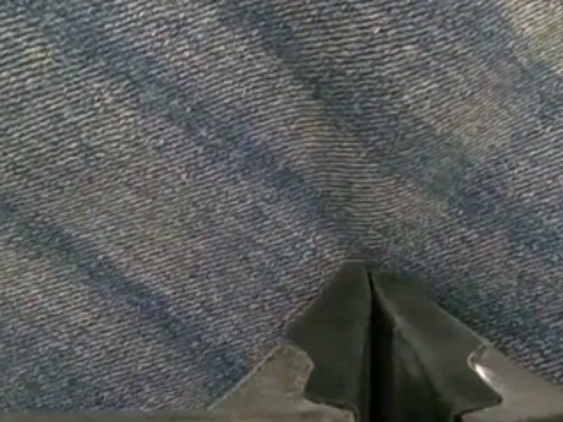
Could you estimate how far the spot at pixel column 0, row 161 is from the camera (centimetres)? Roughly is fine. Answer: 10 cm
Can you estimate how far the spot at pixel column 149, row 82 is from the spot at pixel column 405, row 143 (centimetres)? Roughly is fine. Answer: 5 cm
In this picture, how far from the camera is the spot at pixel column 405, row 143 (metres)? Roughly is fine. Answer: 0.10 m
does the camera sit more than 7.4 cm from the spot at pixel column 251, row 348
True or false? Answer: true
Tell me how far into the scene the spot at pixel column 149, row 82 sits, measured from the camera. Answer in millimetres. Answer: 101 mm
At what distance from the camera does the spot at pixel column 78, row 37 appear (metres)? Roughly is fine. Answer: 0.10 m
